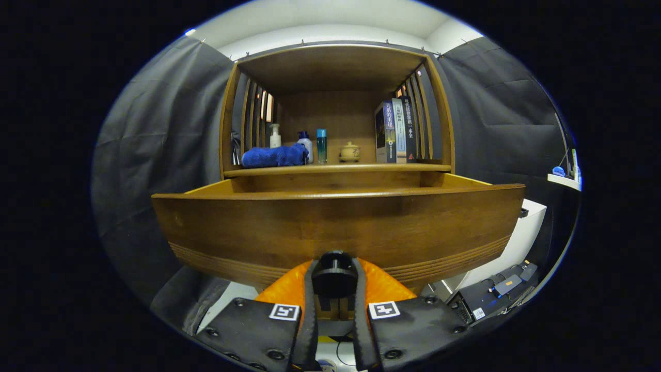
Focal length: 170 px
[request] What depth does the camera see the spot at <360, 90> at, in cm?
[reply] The spot at <360, 90> sits about 61.5 centimetres away.
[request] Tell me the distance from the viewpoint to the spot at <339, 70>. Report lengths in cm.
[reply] It's about 43.9 centimetres away.
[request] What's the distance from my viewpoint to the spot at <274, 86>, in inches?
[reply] 20.4 inches or so.
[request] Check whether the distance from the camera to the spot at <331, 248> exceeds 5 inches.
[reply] Yep
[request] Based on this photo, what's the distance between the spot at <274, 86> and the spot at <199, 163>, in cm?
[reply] ~76.1 centimetres
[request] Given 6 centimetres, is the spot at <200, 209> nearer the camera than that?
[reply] Nope
